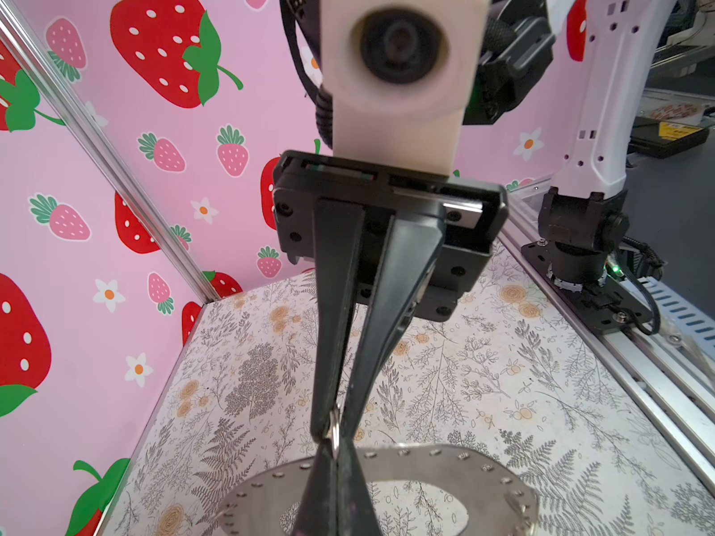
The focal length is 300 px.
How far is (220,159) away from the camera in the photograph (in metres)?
0.644

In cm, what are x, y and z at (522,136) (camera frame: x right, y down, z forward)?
(35.1, -26.3, 68.3)

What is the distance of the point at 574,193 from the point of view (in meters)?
0.391

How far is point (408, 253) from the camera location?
4.38 inches

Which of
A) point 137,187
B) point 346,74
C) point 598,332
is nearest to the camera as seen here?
point 346,74

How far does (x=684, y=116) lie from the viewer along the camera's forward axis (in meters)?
0.715

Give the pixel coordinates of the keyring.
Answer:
(432, 463)

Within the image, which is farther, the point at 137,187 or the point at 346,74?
the point at 137,187

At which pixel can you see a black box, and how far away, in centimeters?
(645, 139), 68.1 centimeters

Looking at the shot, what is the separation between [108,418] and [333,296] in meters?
0.607

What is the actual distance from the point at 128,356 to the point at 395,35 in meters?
0.690

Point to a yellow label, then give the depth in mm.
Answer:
(678, 131), 663 mm

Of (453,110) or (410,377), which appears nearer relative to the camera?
(453,110)

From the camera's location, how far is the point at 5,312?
387 mm

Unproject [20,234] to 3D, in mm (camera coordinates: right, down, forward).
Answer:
(-526, -50, 434)

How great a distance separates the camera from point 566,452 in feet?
1.071

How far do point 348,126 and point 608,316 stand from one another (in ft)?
1.534

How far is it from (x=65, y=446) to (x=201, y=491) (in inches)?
8.70

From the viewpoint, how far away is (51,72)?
0.528 m

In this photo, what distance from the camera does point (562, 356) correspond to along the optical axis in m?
0.407
